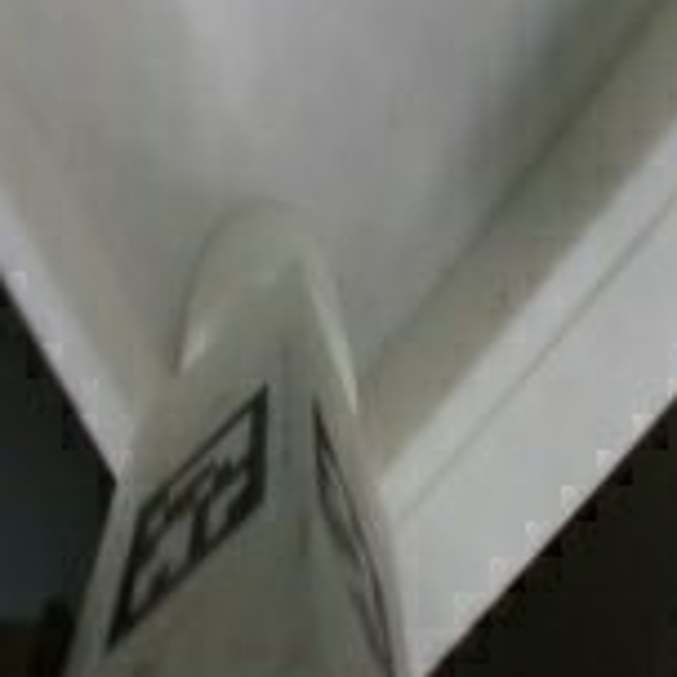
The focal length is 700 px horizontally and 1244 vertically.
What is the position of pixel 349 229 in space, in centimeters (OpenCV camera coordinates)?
(0.2, -1.3, 15.0)

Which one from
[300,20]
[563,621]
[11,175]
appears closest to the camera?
[11,175]

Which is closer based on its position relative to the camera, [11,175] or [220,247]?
[11,175]

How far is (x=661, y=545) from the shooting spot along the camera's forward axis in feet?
0.59

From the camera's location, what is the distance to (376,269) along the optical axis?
15.3 centimetres

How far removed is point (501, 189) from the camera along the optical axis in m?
0.15

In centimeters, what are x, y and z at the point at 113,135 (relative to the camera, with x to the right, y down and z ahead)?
(-4.5, -2.3, 13.9)

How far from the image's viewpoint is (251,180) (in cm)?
14.5

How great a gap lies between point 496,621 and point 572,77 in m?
0.08

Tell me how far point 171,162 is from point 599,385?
3.44 inches

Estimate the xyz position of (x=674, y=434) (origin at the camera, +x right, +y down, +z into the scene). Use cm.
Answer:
(8.1, 1.3, 17.3)

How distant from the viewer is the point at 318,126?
5.69 inches

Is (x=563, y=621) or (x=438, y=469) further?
(x=563, y=621)

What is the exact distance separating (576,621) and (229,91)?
115 millimetres

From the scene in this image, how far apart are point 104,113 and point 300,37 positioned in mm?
40

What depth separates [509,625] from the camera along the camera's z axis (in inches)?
7.07

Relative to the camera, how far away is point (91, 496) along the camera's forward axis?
157 mm

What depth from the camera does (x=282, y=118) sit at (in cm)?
14.3

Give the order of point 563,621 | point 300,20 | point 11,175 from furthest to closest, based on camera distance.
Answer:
point 563,621
point 300,20
point 11,175

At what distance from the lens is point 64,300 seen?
0.12 m

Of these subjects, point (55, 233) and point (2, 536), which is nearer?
point (55, 233)

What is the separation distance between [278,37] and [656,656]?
134 mm

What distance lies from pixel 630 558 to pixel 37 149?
14.8 cm
